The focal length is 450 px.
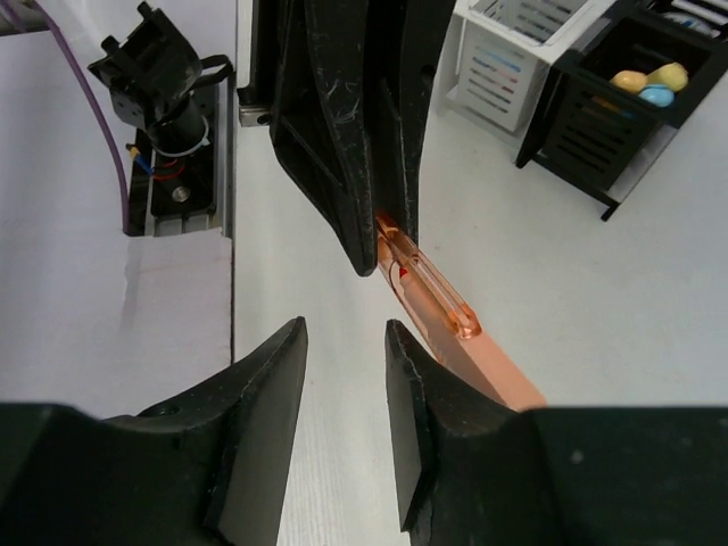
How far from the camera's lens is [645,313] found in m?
0.40

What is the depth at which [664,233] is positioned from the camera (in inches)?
16.87

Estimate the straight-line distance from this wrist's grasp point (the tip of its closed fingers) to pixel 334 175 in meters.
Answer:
0.07

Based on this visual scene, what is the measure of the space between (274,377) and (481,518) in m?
0.06

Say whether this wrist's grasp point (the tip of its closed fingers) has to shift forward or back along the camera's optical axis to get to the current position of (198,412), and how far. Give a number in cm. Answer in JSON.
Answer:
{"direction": "back", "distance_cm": 7.7}

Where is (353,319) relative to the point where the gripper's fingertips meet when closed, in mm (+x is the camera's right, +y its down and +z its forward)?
(-4, 20, 268)

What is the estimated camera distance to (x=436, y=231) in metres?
0.45

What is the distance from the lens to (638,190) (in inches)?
17.71

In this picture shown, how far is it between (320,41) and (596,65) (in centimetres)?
32.6

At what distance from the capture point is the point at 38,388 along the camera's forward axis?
0.42m

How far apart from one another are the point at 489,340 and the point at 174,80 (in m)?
0.40

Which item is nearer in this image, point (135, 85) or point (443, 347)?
point (443, 347)

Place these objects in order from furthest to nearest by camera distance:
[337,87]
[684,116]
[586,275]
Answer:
[586,275] → [684,116] → [337,87]

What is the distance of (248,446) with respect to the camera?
0.08 metres

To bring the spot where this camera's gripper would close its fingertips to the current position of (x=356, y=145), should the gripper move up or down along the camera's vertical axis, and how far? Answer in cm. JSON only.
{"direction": "up", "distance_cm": 6.9}

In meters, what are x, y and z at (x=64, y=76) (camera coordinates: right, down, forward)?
(-0.401, -0.271, 0.588)

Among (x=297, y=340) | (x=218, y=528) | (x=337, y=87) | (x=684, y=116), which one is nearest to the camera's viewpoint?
(x=218, y=528)

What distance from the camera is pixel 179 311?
0.43m

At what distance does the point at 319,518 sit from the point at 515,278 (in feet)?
0.89

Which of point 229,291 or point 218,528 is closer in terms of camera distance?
point 218,528

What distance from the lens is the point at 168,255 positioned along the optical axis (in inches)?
18.11

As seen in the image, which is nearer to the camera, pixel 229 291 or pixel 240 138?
pixel 229 291

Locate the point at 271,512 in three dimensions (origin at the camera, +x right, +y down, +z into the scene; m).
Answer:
(-0.021, 0.052, 0.098)

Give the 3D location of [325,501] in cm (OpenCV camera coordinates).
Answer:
(-3.1, 17.8, 35.6)

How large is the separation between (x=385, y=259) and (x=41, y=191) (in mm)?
513

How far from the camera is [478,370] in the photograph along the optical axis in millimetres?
139

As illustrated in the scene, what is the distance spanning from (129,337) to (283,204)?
0.663ft
